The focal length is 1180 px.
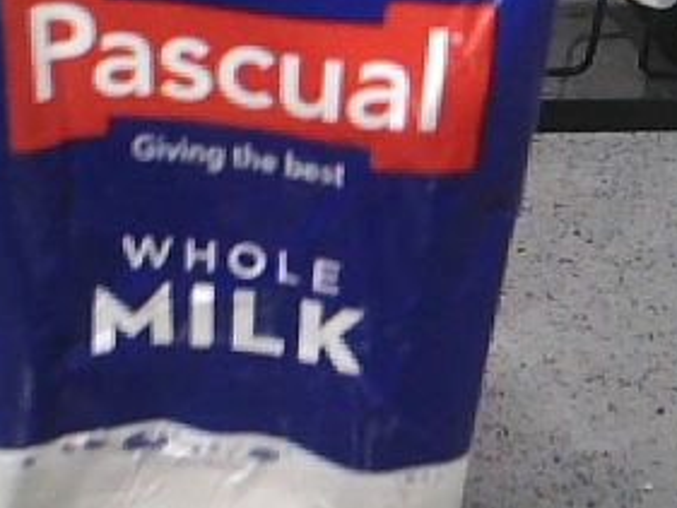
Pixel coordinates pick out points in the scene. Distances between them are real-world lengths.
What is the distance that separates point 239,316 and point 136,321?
13 mm

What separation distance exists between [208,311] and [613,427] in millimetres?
207

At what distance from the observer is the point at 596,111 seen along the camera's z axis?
45.5cm

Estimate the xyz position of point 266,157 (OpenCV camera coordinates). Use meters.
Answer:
(-0.008, -0.011, 0.137)

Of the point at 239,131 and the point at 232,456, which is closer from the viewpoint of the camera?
the point at 239,131

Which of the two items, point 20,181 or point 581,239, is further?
point 581,239

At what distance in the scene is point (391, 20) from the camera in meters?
0.127

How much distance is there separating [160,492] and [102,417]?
0.052 ft

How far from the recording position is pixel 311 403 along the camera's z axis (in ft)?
0.517

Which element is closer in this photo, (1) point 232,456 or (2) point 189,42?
(2) point 189,42

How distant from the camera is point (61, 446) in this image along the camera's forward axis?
0.161m

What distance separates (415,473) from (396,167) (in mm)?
49

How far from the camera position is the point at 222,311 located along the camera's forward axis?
0.151m

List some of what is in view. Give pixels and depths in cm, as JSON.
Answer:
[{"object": "milk", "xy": [251, 261], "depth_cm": 14.6}]

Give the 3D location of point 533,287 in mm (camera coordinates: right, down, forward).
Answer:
(62, 11, 379)

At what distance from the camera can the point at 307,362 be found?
0.154 m

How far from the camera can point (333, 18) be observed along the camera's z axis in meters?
0.127

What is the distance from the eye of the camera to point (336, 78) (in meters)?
0.130
